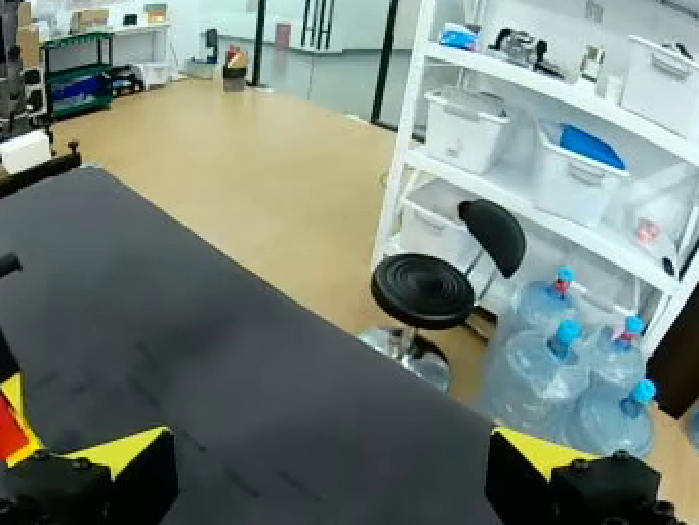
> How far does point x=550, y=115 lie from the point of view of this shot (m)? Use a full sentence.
The camera is separated from point x=550, y=115 by 1.508 m.
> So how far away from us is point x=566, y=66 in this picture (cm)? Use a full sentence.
The distance from the camera to point x=566, y=66 is 142.6 cm.
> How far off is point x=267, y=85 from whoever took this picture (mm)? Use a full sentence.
The distance between the lens and point x=267, y=85 is 4058 mm.
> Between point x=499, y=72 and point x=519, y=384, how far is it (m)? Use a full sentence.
The estimated distance from point x=499, y=72 to point x=519, y=384 is 0.932 m.
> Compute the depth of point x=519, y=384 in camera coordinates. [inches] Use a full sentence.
The estimated depth of point x=519, y=384 from the camera is 40.3 in.
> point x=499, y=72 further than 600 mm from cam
yes
